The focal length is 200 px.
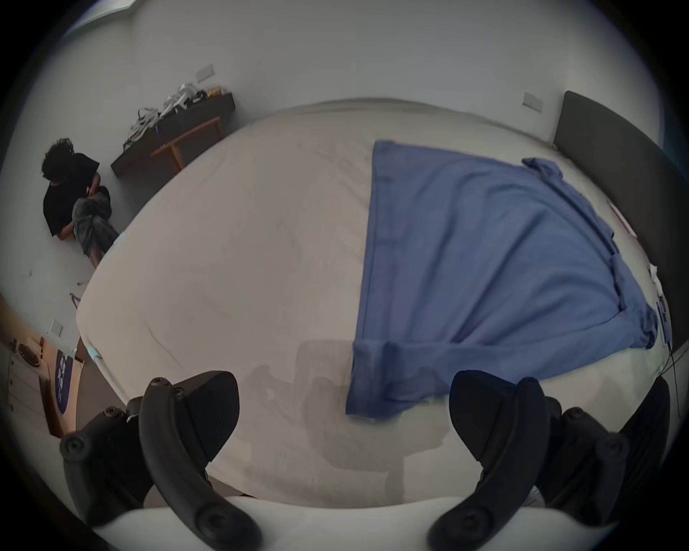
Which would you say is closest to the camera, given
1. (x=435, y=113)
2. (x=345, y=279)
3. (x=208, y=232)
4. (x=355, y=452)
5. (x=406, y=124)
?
(x=355, y=452)

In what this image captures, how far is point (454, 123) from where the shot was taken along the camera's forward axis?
0.602m

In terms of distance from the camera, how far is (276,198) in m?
0.295

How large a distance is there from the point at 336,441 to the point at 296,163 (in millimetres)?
444

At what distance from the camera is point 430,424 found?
118 millimetres

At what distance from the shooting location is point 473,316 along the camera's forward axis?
0.161 meters

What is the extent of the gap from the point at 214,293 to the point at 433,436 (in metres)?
0.252

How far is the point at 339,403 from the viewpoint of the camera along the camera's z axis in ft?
0.444

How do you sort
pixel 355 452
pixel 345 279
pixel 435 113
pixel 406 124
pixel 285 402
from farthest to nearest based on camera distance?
pixel 435 113 > pixel 406 124 > pixel 345 279 > pixel 285 402 > pixel 355 452

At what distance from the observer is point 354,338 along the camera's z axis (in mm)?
164

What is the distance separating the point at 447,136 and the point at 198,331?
28.39 inches

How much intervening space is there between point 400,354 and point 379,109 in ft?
3.290

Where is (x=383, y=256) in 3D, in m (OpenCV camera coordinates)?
(0.040, -0.021, 0.209)

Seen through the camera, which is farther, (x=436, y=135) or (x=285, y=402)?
(x=436, y=135)

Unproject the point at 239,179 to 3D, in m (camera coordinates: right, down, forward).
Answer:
(-0.223, -0.205, 0.363)

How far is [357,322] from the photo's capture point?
172 millimetres

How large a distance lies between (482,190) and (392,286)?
0.265 metres

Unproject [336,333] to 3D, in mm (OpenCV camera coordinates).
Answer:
(-7, 48, 168)

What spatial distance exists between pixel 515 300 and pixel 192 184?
2.242 feet

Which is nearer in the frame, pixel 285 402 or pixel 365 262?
pixel 285 402

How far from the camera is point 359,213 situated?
253 mm

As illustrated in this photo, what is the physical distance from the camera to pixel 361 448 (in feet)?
0.372

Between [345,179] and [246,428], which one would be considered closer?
[246,428]
